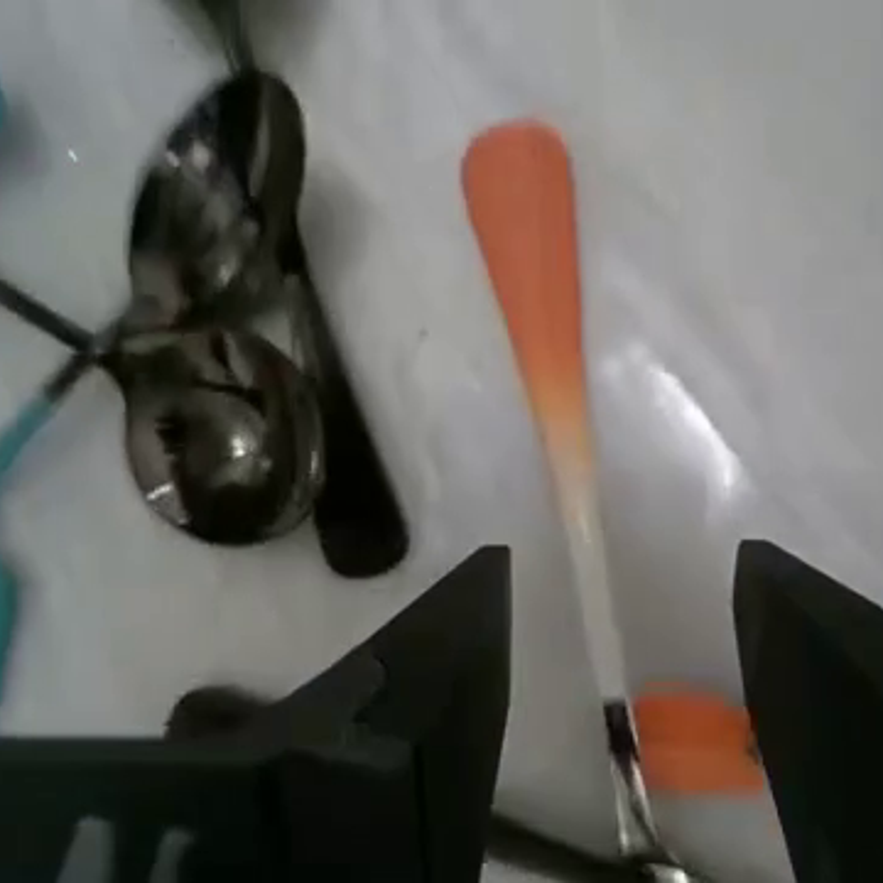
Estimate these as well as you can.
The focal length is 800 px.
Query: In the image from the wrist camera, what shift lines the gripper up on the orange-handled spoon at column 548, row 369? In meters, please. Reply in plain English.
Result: 0.008 metres to the left and 0.014 metres up to line up with the orange-handled spoon at column 548, row 369.
